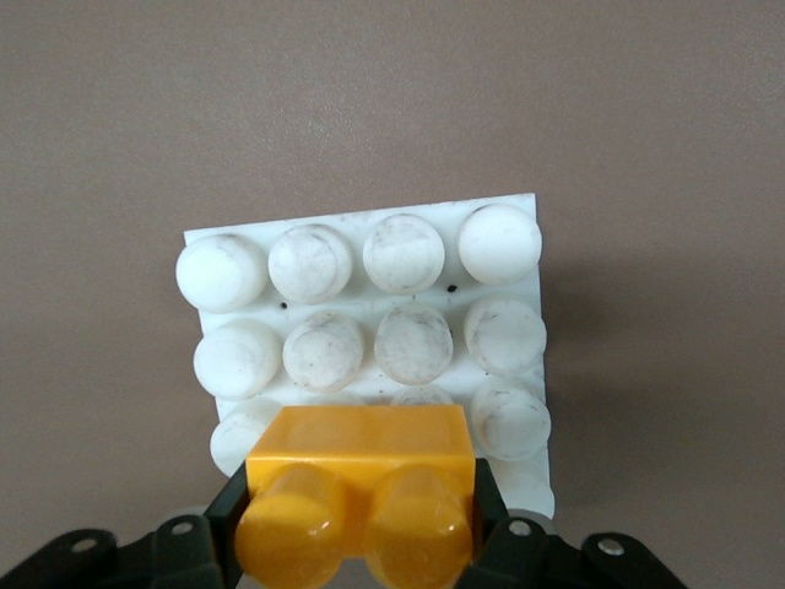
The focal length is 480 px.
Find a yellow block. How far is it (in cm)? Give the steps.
Position in the image: (372, 484)
Endpoints: (252, 496), (471, 496)
Size in pixels = 471 − 252 = 219 px
Physical size ≈ 5.7 cm
Depth = focal length × physical size / size in pixels = 480 × 5.7 / 219 = 12.5 cm
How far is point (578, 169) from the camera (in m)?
0.170
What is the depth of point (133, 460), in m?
0.198
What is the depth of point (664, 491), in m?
0.193
